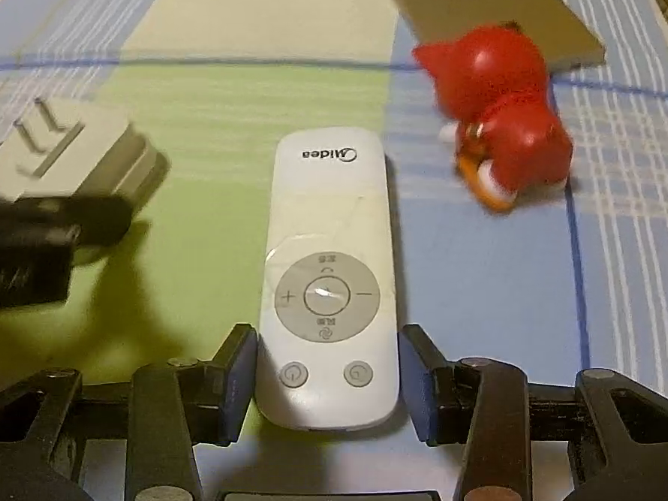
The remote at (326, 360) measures 1.4 in across.
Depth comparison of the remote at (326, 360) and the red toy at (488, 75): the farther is the red toy.
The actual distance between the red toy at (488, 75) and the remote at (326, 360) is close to 4.8 in.
